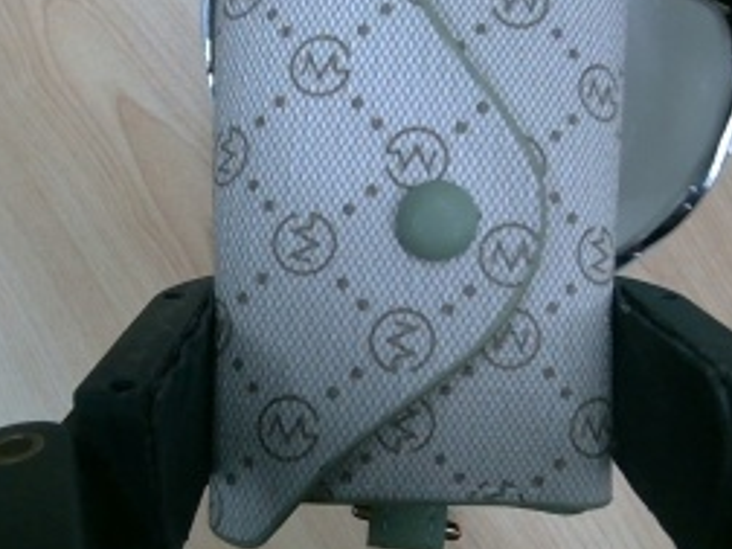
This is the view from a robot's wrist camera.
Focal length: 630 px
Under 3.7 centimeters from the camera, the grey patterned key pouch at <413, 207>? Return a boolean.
False
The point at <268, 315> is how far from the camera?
Roughly 8.4 centimeters from the viewpoint.
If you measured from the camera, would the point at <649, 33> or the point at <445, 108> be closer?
The closer one is the point at <445, 108>.
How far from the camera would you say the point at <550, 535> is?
I'd estimate 24.5 centimeters.
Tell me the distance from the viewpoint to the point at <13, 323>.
The camera is 22.0 centimeters from the point at <13, 323>.
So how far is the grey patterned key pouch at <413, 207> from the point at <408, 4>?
I'd say 2.7 centimeters.
